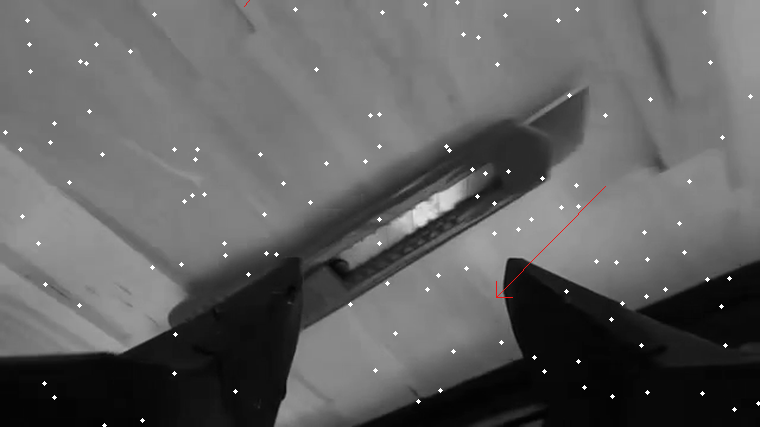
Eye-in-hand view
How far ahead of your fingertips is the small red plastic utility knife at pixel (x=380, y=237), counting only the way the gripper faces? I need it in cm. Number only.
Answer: 3.1
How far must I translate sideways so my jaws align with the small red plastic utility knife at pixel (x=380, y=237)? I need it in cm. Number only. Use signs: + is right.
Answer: -0.9
